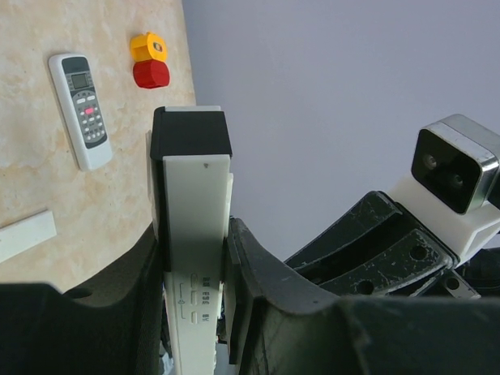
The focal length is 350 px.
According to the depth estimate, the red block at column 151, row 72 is 532 mm from the camera.
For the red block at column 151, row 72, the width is 56 mm.
